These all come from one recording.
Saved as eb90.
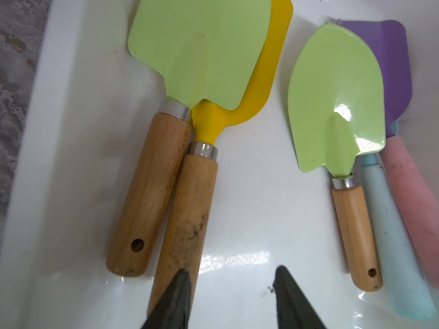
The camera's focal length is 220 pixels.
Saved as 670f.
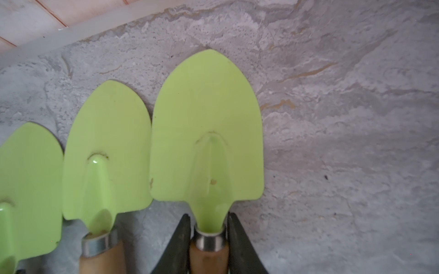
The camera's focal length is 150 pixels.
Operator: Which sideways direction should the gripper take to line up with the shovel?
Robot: left
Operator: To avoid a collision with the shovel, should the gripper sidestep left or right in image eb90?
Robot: left
